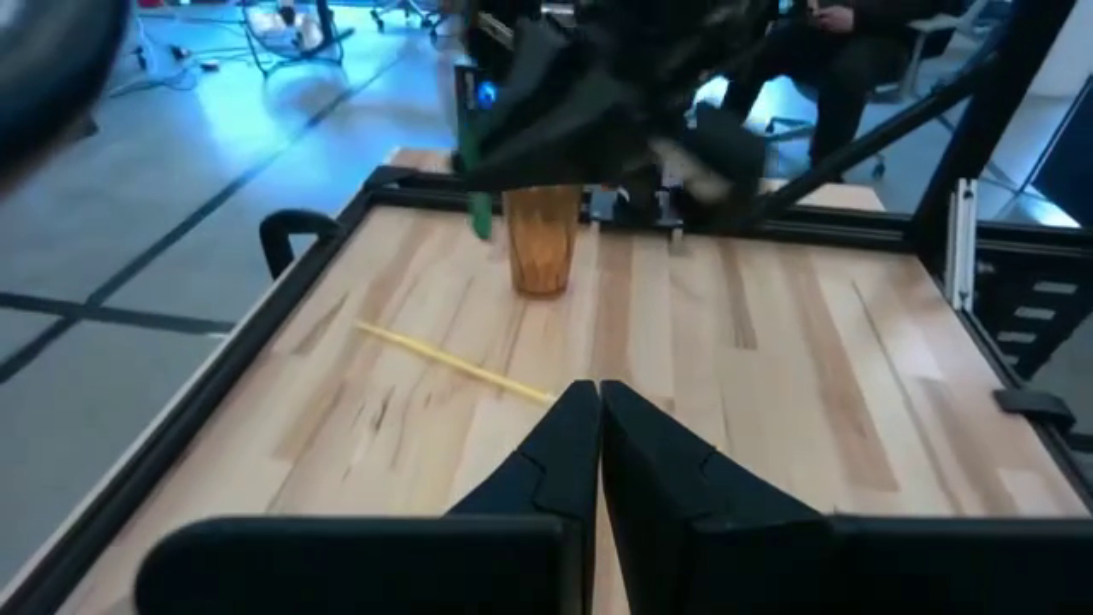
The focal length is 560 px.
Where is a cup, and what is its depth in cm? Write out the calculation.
Position in the image: (545, 240)
Opposite edges: (509, 245), (574, 240)
Span in the image = sqrt((574 - 509)^2 + (245 - 240)^2) = 65 px
True span: about 6.7 cm
Depth = focal length * true span / span in the image = 560 * 6.7 / 65 = 57.7 cm
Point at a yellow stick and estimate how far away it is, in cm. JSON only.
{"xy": [455, 363], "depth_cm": 53.4}
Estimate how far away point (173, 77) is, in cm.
353.0
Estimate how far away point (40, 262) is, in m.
2.04
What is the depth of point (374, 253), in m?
0.68
